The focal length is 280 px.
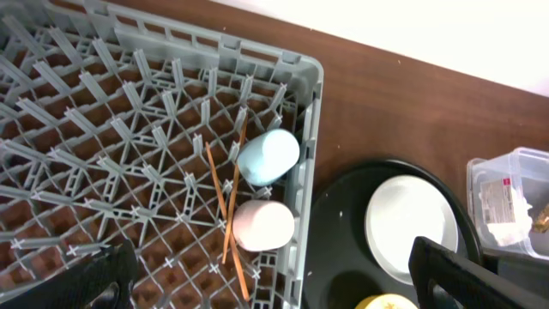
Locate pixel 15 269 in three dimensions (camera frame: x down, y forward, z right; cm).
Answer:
(14.7, 35.5, -33.4)

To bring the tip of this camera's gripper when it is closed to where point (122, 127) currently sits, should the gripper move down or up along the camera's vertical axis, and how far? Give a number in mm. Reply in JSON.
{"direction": "up", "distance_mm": 73}

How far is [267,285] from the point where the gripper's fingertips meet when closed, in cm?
36.3

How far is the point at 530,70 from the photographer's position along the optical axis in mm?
619

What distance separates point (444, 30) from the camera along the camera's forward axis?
0.541 m

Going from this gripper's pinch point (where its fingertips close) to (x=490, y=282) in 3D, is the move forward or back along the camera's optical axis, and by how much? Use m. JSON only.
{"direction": "back", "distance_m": 0.032}

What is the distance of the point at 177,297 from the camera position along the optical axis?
15.41 inches

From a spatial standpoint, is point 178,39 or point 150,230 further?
point 178,39

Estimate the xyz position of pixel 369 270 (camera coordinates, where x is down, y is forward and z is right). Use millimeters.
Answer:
(198, 474, 161)

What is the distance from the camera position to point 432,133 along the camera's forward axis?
23.01 inches

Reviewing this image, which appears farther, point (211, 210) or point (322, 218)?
point (322, 218)

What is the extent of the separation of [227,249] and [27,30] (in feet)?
1.512

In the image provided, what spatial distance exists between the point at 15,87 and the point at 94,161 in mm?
163

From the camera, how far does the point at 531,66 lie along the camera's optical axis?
0.607m

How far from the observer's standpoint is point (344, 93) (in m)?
0.559

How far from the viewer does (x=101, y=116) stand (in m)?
0.431

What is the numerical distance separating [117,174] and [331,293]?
380 millimetres

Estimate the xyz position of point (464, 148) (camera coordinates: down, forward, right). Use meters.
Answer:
(-0.013, 0.594, 0.407)

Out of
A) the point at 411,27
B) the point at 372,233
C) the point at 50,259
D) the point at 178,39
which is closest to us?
the point at 50,259

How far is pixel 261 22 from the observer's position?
555mm

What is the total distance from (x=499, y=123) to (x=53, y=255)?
88.2 cm

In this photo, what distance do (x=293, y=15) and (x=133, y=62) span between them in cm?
31.3

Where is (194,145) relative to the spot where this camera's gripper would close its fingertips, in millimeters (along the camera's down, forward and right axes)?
(-48, 320, -120)

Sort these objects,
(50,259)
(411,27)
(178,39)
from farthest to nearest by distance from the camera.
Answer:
(411,27) > (178,39) > (50,259)

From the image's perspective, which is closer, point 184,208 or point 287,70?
point 184,208

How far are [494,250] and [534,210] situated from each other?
0.181 metres

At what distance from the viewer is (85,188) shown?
0.397m
